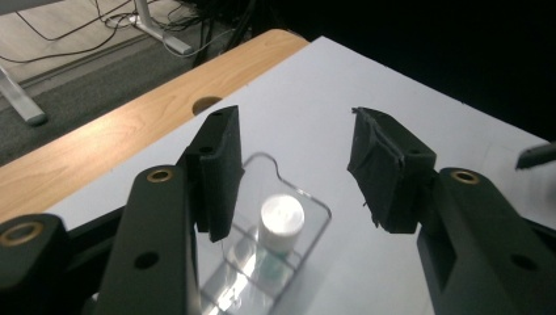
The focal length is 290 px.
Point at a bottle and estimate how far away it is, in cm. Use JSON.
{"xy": [281, 227], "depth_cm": 15.4}
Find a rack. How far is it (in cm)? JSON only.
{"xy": [312, 222], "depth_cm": 27.0}
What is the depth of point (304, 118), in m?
0.360
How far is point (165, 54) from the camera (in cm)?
159.9
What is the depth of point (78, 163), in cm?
31.0
